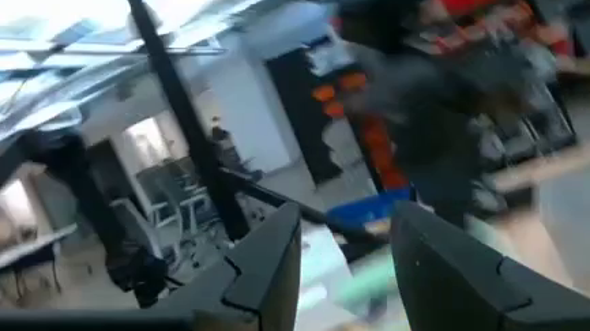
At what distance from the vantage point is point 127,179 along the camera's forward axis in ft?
15.092

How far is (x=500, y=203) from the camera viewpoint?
702mm

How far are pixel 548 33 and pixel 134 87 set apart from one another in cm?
408.8

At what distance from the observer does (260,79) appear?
4.854 metres

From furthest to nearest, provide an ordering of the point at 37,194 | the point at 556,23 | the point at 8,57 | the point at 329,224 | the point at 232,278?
the point at 37,194 → the point at 8,57 → the point at 556,23 → the point at 329,224 → the point at 232,278

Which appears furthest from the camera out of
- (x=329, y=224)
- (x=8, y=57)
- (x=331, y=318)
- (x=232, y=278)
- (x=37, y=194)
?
(x=37, y=194)

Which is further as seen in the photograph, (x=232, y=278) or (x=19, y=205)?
(x=19, y=205)

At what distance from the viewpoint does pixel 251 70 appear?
488.1 centimetres

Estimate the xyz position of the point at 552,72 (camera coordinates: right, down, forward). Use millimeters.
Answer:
(1235, -444, 2068)

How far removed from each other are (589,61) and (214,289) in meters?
2.368

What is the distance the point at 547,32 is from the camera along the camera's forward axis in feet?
6.903

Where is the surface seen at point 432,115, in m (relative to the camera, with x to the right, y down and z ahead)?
(0.093, -0.034, 0.295)

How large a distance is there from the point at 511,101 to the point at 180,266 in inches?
144.92

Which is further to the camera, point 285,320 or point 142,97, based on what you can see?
point 142,97

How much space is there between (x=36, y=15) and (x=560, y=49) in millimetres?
3906

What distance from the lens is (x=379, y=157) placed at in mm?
2677

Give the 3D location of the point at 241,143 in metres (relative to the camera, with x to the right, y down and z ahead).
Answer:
(-0.601, -0.252, 5.036)

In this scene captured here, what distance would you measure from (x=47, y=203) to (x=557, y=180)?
16.693ft

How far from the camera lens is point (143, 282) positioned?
87.3 cm

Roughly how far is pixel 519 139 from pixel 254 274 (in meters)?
2.393

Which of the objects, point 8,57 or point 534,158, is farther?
point 8,57

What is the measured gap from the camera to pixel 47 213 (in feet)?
15.418

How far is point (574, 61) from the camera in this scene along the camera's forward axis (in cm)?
203.1
